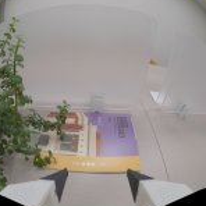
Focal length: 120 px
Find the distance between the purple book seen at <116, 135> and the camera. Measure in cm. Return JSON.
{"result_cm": 31.1}
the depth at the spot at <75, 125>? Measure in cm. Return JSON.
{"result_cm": 32.4}
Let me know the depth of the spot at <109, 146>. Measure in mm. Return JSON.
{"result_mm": 283}
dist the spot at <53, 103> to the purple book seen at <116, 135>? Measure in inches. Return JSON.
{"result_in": 8.9}
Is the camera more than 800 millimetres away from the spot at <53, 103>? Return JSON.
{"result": false}
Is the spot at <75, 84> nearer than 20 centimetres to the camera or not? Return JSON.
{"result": false}
